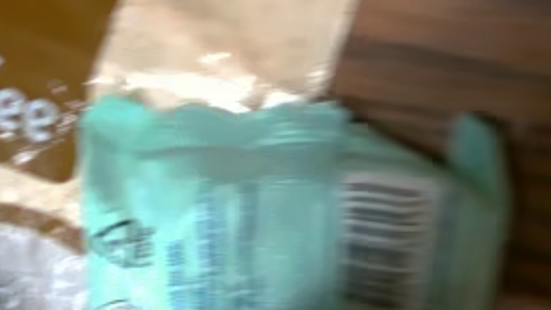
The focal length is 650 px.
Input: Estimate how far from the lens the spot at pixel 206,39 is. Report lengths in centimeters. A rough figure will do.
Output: 13 cm
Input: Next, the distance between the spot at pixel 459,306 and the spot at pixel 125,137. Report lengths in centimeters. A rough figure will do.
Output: 7 cm
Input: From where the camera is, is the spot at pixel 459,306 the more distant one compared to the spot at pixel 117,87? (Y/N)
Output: N
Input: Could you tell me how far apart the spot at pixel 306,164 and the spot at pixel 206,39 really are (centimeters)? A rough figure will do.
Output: 4 cm
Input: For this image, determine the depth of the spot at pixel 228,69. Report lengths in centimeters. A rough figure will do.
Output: 13 cm
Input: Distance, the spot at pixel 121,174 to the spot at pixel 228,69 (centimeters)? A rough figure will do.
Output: 3 cm
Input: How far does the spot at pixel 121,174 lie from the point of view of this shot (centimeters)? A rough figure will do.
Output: 12 cm
